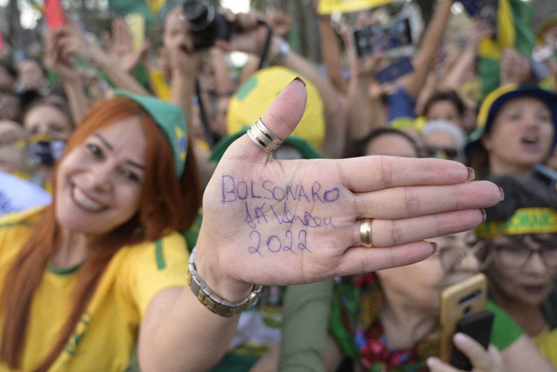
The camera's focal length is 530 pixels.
[request] What distance separates the green and yellow cap near [166, 124] from the camera, in centimeters? Just the number.
[reply] 96.1
[request] Please report the distance between the lens and the gold smartphone near [459, 308]. Use centimeters. Just the number.
[reply] 79.8
[request] What distance separates the surface at [509, 290] from the camera, in centimeters? Just the number.
[reply] 102.0
